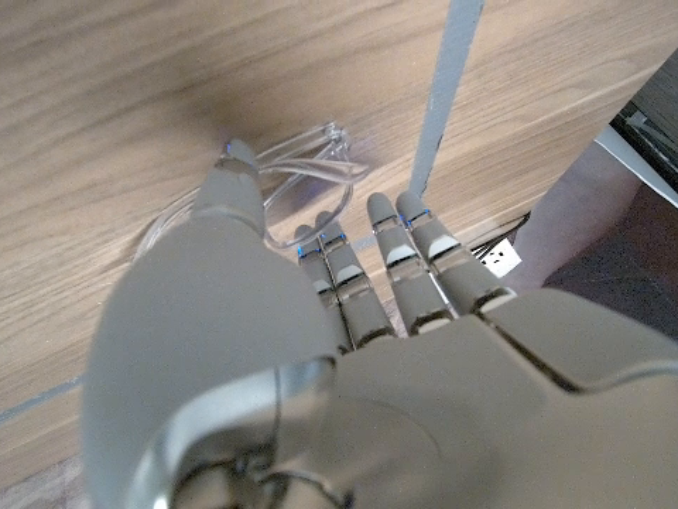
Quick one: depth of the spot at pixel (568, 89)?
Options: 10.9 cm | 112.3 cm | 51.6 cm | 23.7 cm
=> 23.7 cm
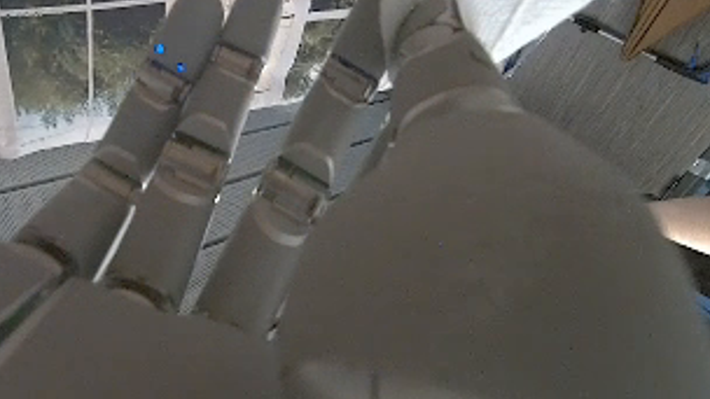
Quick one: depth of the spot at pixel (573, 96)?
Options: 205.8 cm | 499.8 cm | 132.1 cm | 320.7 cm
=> 205.8 cm
